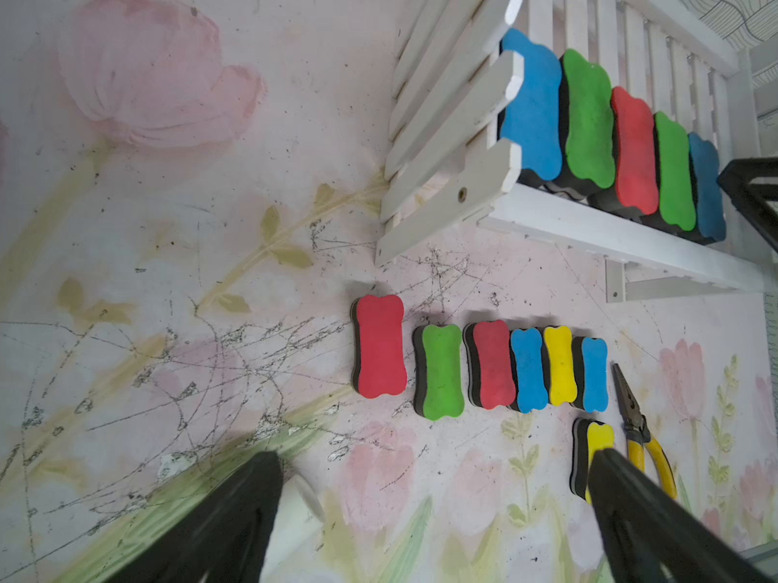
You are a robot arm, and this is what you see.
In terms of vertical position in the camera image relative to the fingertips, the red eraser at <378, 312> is further up.
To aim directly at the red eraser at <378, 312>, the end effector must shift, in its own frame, down.
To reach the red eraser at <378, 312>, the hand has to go left.
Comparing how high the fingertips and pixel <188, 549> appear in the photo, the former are higher.
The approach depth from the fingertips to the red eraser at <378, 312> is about 14.9 cm.
